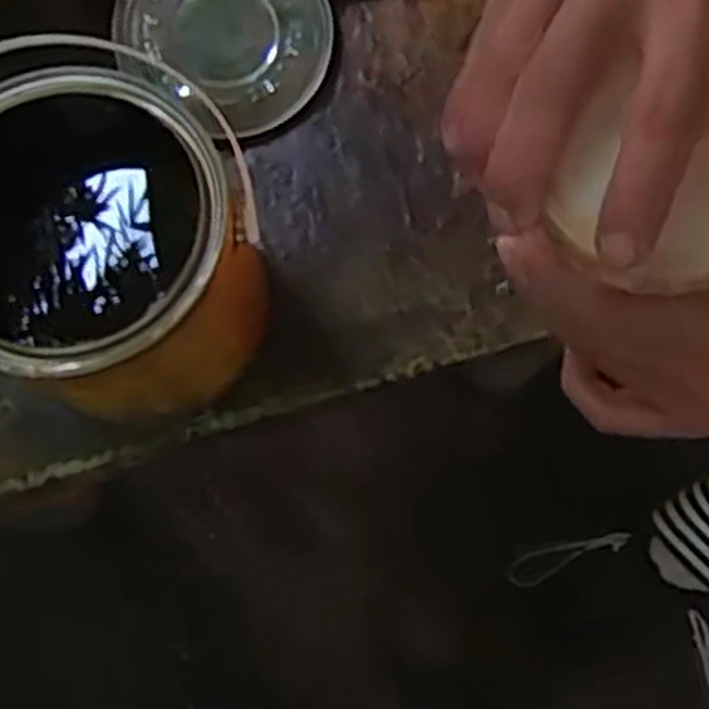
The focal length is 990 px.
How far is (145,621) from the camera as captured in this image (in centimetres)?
120.1

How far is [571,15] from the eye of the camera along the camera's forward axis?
0.906 feet

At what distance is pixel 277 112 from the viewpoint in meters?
0.722

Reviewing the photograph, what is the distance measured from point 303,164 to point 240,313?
12.1cm

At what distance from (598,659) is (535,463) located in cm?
23.1

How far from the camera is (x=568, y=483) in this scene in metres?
1.172

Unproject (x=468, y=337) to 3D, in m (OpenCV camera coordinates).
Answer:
(0.080, -0.012, 0.691)

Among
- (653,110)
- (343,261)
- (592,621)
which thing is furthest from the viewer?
(592,621)

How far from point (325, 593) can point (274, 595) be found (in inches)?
2.33

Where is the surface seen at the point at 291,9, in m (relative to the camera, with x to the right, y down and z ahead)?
(-0.048, -0.257, 0.718)

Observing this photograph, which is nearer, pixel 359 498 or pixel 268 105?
pixel 268 105

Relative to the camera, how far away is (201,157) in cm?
53.0

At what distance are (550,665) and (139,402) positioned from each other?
0.692m

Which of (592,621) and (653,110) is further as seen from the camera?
(592,621)

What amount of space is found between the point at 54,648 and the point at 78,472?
1.947 feet

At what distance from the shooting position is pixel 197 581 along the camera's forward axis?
3.943ft

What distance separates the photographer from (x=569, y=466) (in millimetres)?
1171

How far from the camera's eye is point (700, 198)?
11.52 inches

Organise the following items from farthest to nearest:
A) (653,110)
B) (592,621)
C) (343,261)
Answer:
(592,621) → (343,261) → (653,110)

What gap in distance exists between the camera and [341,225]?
0.716 metres

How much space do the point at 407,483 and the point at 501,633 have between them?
201 millimetres

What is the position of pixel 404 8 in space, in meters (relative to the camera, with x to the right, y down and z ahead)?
(0.038, -0.265, 0.735)

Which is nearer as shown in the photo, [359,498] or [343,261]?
[343,261]
